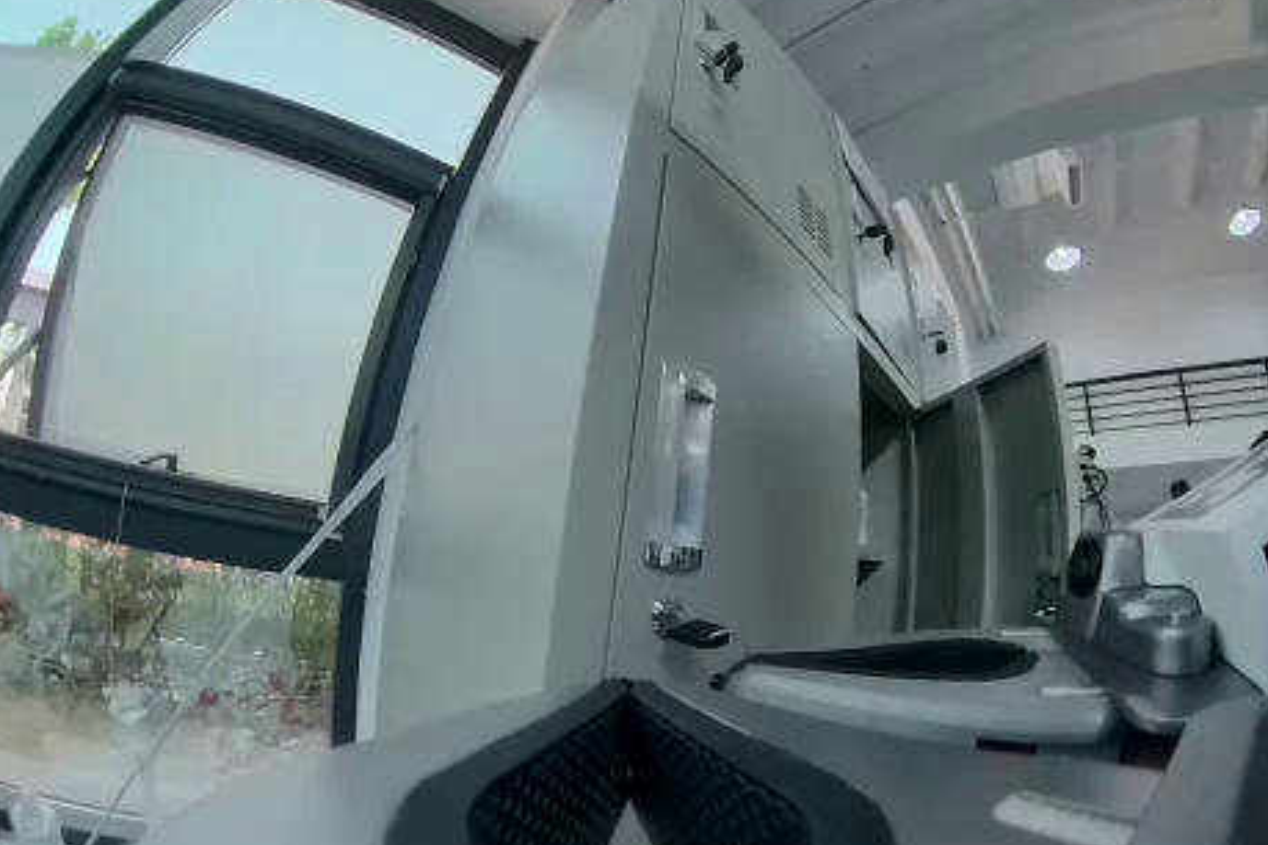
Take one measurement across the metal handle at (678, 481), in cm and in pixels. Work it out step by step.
Physical size ≈ 10.6 cm
Edge pixels: (671, 571), (687, 373)
Size in the image = √((687 − 671)² + (571 − 373)²) = 199 px
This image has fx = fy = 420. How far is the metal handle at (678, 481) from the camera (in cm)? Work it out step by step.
Distance from the camera = focal length × physical size / size in the image = 420 × 10.6 / 199 = 22.4 cm
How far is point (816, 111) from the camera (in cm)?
44.4
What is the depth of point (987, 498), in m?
0.405
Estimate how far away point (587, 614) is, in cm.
17.4
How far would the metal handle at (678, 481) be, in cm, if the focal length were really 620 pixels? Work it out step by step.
Distance from the camera = focal length × physical size / size in the image = 620 × 10.6 / 199 = 33.0 cm
